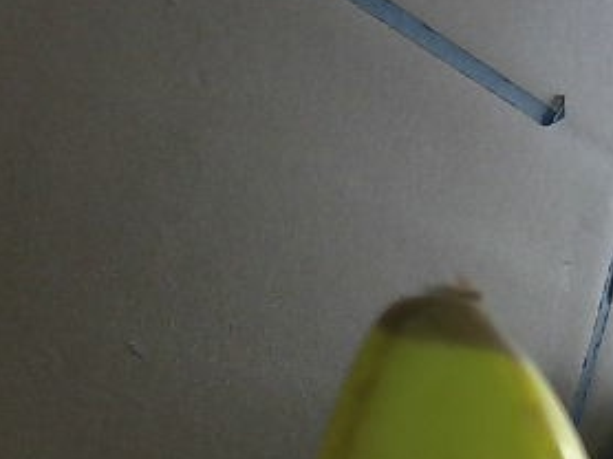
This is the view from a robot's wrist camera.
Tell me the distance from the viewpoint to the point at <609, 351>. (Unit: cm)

approx. 57.7 centimeters

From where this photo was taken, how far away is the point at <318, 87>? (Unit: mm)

approx. 422 millimeters

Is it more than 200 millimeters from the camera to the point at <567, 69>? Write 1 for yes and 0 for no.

1

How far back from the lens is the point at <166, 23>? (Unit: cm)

approx. 37.6 centimeters

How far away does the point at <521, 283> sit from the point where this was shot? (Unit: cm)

approx. 51.8 centimeters

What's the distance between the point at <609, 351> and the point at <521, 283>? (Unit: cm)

approx. 9.7 centimeters

